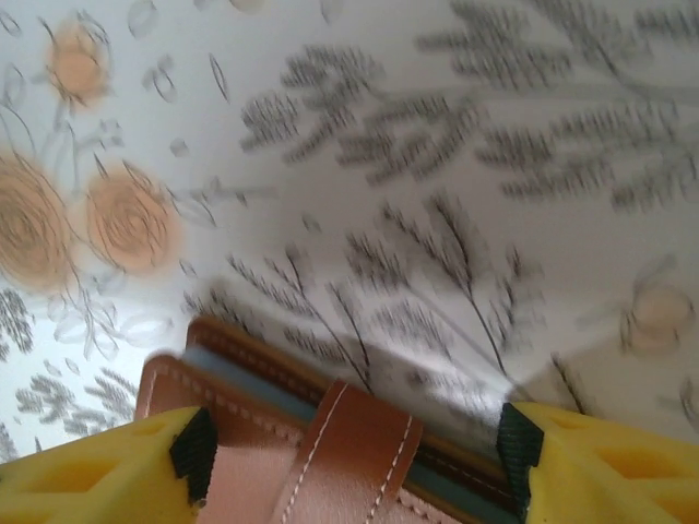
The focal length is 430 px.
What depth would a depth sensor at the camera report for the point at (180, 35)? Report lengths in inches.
3.5

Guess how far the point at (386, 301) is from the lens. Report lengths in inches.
3.7

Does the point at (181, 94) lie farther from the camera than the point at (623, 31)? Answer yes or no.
yes

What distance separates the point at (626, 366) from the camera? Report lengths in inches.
3.2

